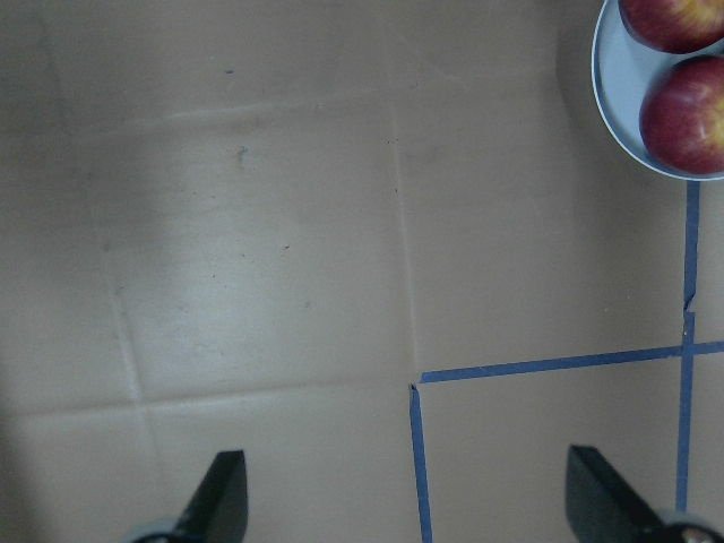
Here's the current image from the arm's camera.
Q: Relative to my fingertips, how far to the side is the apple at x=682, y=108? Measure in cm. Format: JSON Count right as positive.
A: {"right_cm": 19.3}
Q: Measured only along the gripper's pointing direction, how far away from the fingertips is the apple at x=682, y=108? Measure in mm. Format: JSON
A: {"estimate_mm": 198}
